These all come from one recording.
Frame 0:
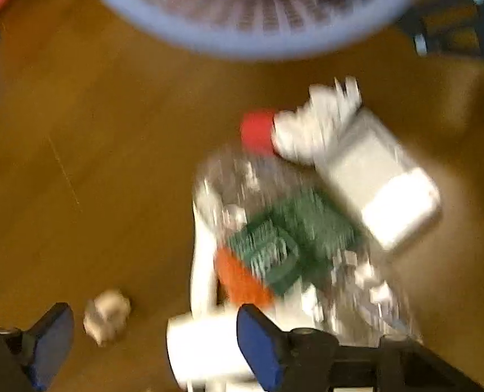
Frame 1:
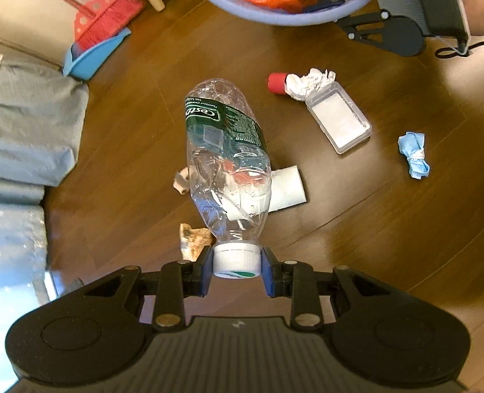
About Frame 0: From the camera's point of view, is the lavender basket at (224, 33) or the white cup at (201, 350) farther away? white cup
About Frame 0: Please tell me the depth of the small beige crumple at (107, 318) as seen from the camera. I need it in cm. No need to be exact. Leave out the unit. 34
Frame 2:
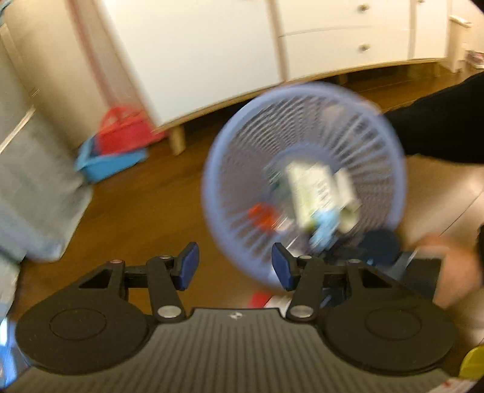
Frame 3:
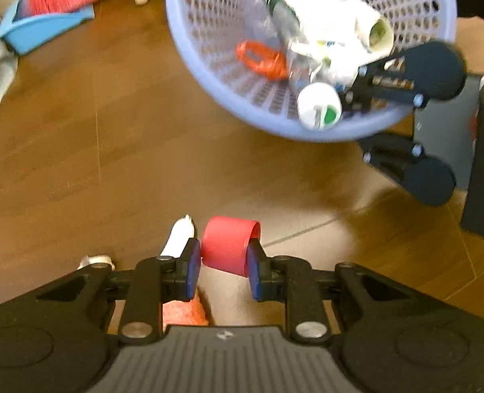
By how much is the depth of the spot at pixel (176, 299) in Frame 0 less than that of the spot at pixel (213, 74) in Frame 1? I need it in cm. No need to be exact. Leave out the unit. 6
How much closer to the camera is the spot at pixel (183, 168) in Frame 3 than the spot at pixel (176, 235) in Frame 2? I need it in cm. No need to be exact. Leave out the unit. 12
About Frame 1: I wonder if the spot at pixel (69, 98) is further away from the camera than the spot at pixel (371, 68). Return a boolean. True
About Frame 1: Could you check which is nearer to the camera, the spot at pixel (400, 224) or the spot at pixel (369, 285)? spot at pixel (369, 285)
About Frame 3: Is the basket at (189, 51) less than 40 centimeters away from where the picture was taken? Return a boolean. True
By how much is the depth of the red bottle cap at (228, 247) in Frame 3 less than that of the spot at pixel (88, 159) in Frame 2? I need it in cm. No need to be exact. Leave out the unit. 49
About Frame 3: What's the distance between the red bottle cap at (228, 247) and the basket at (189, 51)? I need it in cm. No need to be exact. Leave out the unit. 16
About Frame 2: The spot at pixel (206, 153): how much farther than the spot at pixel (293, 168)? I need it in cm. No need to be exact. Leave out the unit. 25
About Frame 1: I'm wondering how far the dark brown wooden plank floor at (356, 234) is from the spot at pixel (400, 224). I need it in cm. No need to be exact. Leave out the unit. 6
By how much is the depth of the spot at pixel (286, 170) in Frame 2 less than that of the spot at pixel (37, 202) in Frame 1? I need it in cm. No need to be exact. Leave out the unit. 23
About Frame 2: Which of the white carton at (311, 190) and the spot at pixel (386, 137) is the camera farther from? white carton at (311, 190)
